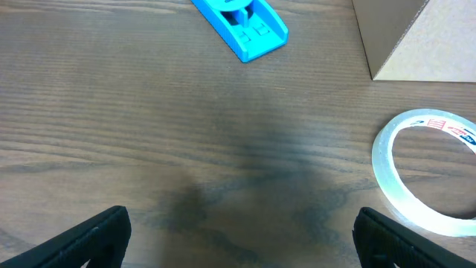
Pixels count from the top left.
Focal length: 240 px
Prompt: Which is nearer the gripper, the blue pack seen at 245,21 or the tape roll seen at 445,225?
Response: The tape roll is closer.

